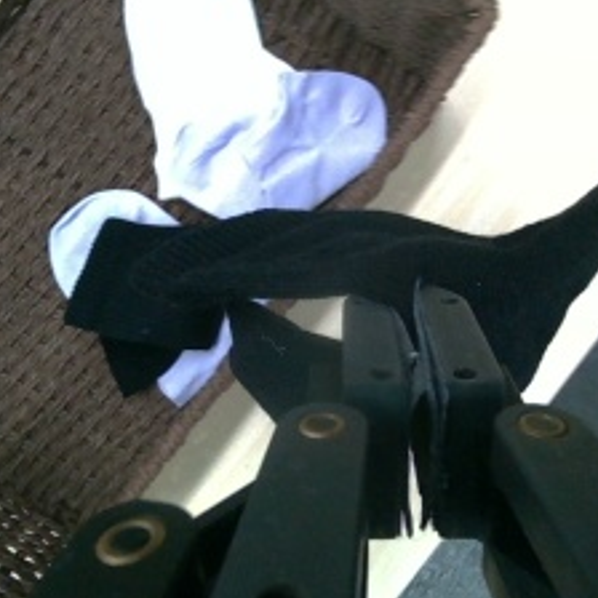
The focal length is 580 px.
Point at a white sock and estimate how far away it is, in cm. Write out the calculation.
Location: (270, 132)
Edge pixels: (146, 101), (352, 76)
Size in the image = sqrt((352 - 146)^2 + (101 - 76)^2) = 208 px
Actual size ≈ 13.1 cm
Distance from the camera = focal length * actual size / size in the image = 580 * 13.1 / 208 = 36.5 cm
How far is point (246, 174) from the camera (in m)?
0.349
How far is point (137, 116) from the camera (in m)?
0.369
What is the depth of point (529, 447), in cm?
6.8
